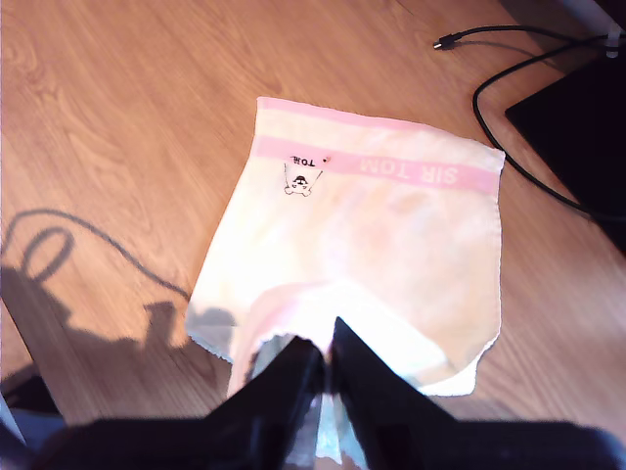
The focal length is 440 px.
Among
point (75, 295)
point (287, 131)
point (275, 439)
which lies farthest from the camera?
point (287, 131)

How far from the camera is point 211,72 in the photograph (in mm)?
415

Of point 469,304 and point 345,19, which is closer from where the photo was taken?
point 469,304

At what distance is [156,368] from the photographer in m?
0.325

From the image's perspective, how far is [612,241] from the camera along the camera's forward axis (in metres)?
0.388

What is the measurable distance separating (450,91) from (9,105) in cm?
40.1

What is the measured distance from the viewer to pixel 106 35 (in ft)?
1.381

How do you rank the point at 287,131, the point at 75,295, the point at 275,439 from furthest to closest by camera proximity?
the point at 287,131 → the point at 75,295 → the point at 275,439

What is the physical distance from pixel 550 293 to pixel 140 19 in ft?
1.475

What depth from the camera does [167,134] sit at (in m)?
0.390

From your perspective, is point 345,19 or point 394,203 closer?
point 394,203

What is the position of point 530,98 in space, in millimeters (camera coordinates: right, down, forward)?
(201, -132, 424)

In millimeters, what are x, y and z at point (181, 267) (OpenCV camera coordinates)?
(-109, 24, 351)

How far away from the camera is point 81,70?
40.6 centimetres

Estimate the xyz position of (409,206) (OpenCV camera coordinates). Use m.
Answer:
(0.078, -0.027, 0.385)

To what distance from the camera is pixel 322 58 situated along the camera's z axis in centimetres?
43.0

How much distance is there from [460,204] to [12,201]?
0.373 metres

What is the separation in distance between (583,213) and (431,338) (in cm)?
18.3

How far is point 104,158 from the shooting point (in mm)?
378

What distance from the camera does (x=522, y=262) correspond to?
1.232 feet

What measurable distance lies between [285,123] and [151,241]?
0.510ft

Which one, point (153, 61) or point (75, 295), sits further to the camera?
point (153, 61)

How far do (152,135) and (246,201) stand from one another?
0.105m
